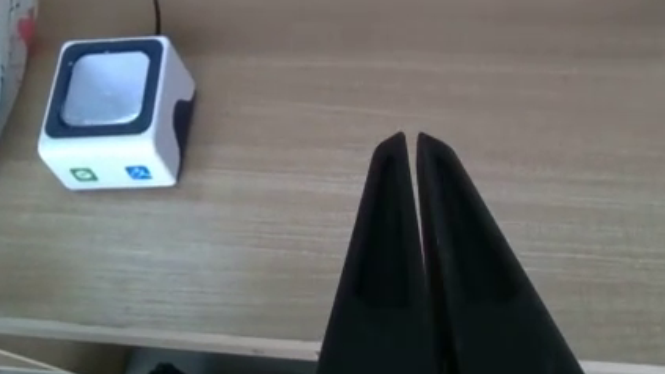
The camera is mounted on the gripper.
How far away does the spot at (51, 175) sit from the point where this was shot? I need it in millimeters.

~464 millimeters

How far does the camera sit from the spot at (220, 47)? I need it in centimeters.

~52.7 centimeters

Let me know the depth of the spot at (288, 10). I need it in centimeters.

~54.8 centimeters

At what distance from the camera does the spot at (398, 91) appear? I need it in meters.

~0.486 meters

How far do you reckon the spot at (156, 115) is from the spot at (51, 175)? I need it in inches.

~4.8 inches

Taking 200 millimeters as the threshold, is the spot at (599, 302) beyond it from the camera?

Yep

